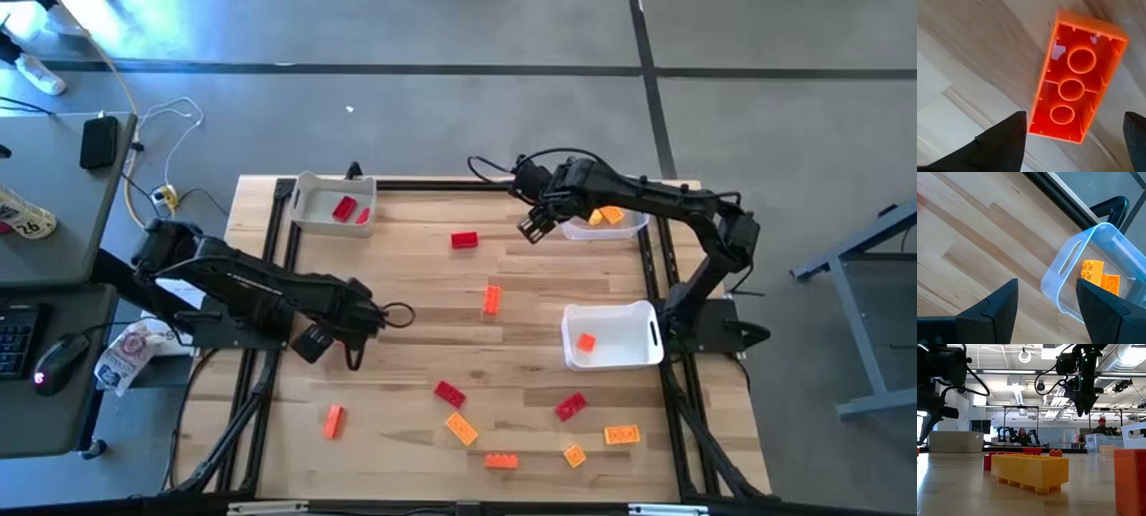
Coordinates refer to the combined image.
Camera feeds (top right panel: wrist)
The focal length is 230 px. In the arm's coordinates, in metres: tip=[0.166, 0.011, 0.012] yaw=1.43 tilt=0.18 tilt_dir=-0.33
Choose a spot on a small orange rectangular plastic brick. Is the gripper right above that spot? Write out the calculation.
Small orange rectangular plastic brick: at (1075, 78)
Spot straight below the gripper: (1078, 105)
Error right in the image ≈ -0.003 m
Error up in the image ≈ 0.019 m
Image right, in the arm's axes = (cos(yaw), sin(yaw)) = (cos(1.43), sin(1.43)) = (0.140, 0.990)
Image up, in the arm's axes = (-sin(yaw), cos(yaw)) = (-0.990, 0.140)
Move = error right × image right + error up × image up = -0.003 × (0.140, 0.990) + 0.019 × (-0.990, 0.140) = (-0.019, 0.000) m
New position = tip + move = (0.166, 0.011) + (-0.019, 0.000) = (0.147, 0.011) m
Length of the move = √((-0.019)² + 0.000²) = 0.019 m
Lined up (within 0.02 m)? 0.019 < 0.02, so yes
